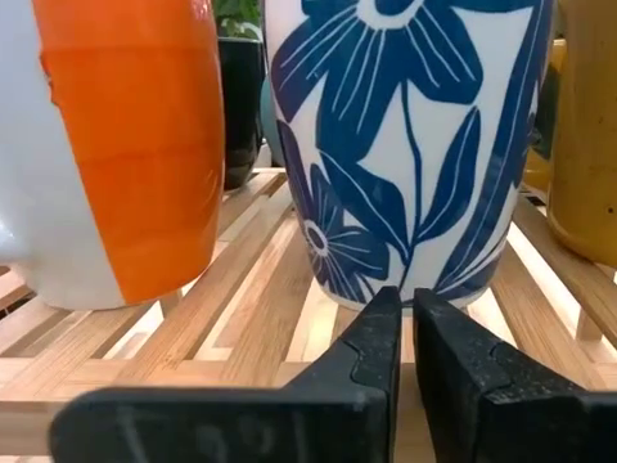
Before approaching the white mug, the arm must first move 0.0 inches to the right and 1.5 inches up.
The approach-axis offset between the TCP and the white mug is 0.7 inches.
